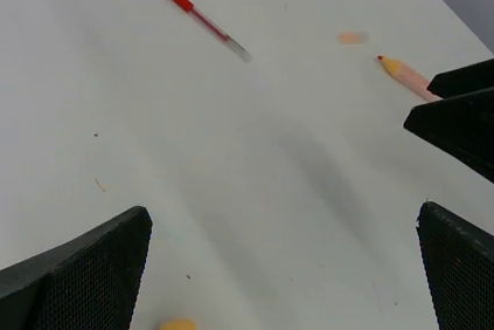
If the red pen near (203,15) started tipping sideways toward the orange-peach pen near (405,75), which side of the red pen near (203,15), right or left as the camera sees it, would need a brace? Right
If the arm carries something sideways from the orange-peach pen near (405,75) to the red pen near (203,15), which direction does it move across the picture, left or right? Left
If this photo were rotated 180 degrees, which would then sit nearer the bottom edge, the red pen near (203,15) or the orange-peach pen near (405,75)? The red pen
